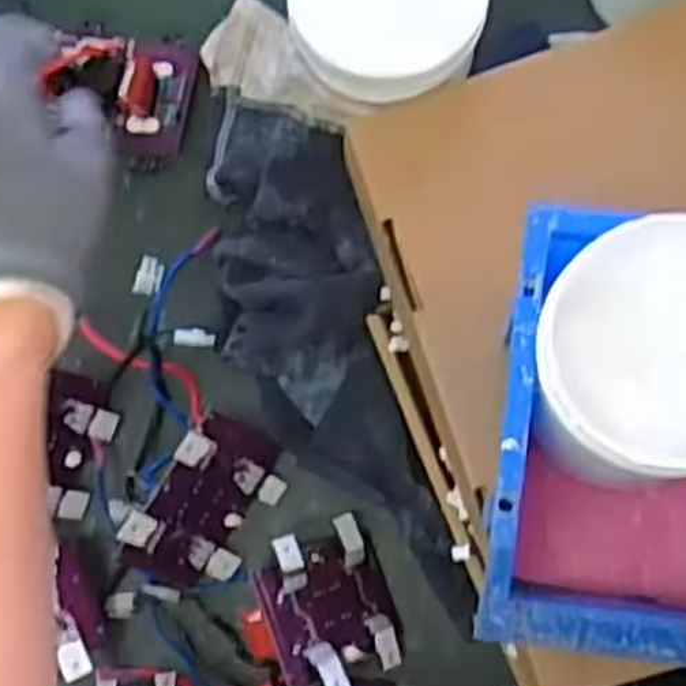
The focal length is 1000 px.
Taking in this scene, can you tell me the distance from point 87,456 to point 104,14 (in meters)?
0.272

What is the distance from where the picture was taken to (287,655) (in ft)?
1.631

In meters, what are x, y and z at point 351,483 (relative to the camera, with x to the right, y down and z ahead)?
(0.004, 0.082, 0.567)

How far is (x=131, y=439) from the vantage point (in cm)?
59.3

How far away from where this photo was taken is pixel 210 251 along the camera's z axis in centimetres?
59.1

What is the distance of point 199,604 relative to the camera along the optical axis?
0.569 metres

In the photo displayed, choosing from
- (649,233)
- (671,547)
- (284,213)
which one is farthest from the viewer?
(284,213)

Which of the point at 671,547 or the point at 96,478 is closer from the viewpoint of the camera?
the point at 671,547

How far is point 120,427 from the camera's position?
592 mm

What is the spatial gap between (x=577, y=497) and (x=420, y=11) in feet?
0.816

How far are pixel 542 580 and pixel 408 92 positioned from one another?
252 millimetres

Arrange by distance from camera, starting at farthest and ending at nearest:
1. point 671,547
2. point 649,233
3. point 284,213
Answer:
point 284,213 → point 671,547 → point 649,233

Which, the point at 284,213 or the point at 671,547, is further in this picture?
the point at 284,213

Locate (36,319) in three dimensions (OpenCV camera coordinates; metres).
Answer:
(-0.120, -0.008, 0.384)

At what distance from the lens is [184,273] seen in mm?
589

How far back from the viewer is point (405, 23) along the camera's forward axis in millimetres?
516

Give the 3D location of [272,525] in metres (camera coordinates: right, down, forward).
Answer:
(-0.043, 0.109, 0.582)

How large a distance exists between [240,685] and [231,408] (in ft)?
0.535

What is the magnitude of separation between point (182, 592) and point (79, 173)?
271mm

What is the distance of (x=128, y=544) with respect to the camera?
1.744ft

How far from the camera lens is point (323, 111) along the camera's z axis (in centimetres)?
54.8

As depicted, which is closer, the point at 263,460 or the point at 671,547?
the point at 671,547

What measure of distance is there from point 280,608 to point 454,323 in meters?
0.170
